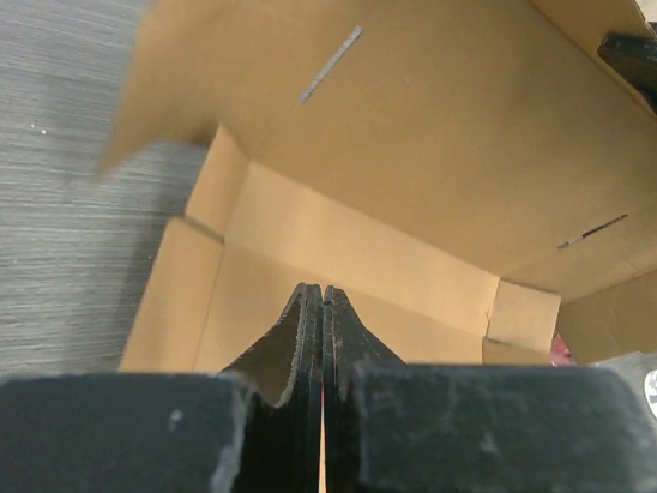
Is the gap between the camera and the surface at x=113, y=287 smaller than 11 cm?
no

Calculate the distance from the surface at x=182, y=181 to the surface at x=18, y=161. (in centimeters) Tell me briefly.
Just about 9 cm.

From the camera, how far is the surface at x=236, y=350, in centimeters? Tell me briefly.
Depth: 30 cm.

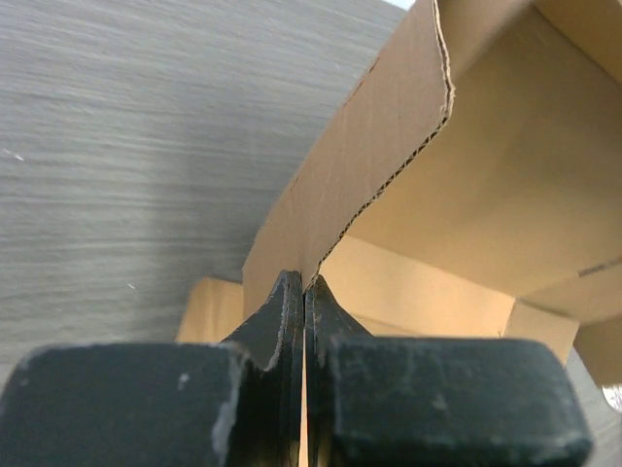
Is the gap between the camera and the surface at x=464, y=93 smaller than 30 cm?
yes

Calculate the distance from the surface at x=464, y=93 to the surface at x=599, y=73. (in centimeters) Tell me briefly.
Just about 6 cm.

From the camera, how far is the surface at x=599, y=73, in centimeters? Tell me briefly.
Depth: 18 cm.

